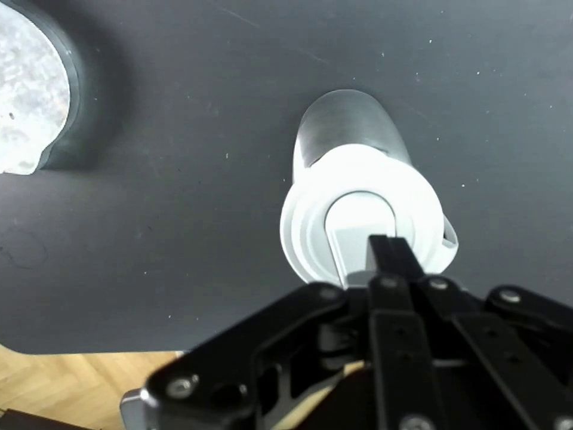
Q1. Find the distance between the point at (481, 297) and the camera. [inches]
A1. 20.4

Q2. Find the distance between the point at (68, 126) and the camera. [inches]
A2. 18.5

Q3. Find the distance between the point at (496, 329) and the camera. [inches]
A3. 3.8

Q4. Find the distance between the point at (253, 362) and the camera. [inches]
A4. 3.7

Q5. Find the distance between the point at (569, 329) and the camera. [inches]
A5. 4.0

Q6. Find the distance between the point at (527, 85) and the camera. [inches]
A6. 16.5

